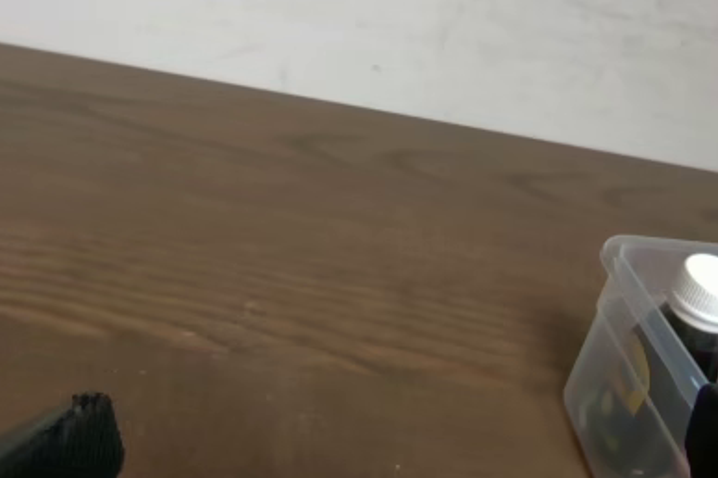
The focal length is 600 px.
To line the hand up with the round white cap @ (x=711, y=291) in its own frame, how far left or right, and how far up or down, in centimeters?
Shift 13.5 cm to the right and 6.9 cm down.

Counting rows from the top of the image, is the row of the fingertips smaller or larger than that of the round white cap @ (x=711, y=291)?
The row number is larger for the fingertips.

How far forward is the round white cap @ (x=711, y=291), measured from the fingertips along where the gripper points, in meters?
About 0.138 m along the axis.

